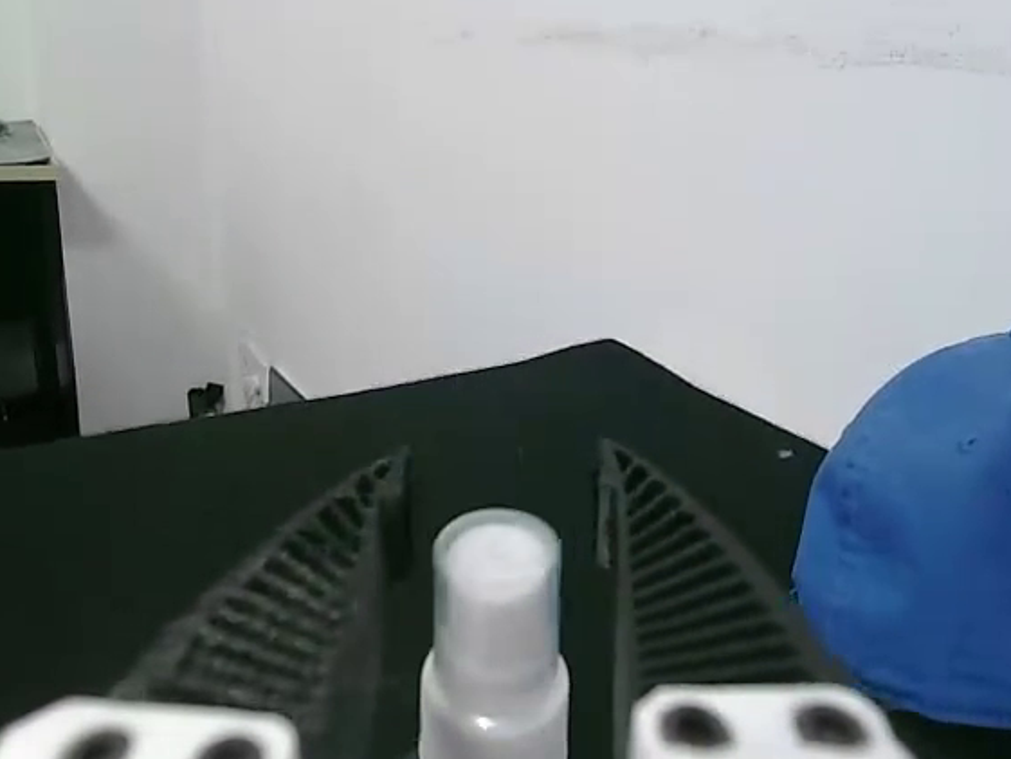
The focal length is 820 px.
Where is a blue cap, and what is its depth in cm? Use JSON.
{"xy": [941, 576], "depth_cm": 26.1}
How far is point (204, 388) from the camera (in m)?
1.66
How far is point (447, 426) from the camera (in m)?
0.47
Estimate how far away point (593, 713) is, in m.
0.27
